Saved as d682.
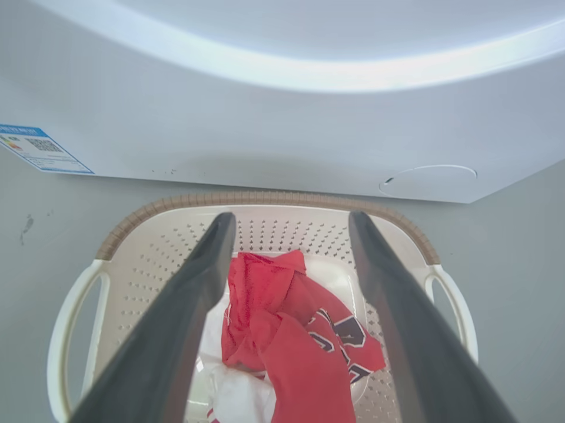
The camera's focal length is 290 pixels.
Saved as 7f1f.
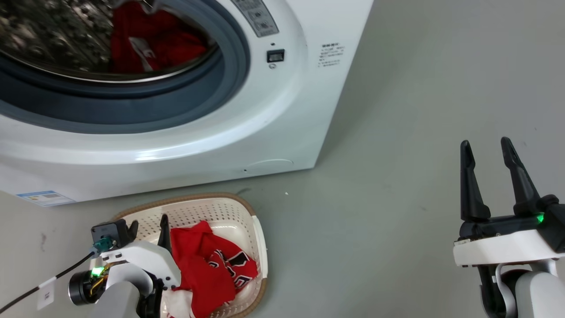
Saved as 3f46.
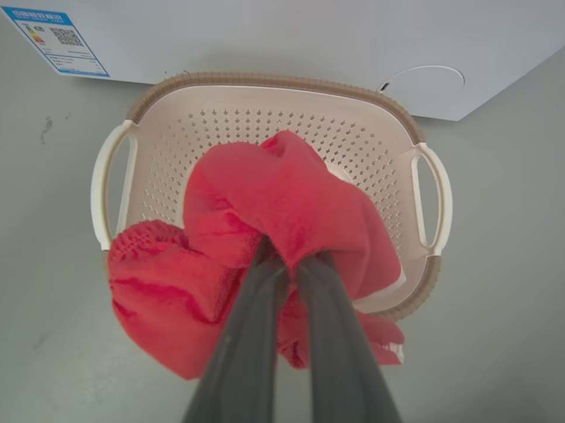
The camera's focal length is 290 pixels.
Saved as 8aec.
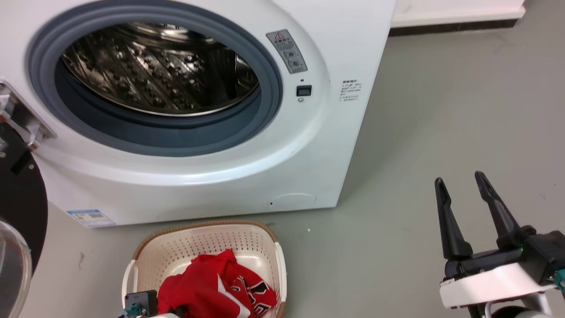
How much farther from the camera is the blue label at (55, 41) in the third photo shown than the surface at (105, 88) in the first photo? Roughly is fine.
11 cm.

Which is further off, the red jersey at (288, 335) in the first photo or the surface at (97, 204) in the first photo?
The surface at (97, 204) in the first photo.

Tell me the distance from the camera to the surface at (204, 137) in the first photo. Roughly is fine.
29 cm.

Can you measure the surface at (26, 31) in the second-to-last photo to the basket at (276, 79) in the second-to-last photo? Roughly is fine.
30 cm.

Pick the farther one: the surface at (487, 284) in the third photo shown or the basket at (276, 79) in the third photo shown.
The surface at (487, 284) in the third photo shown.

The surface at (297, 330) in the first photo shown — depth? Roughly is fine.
29 cm.

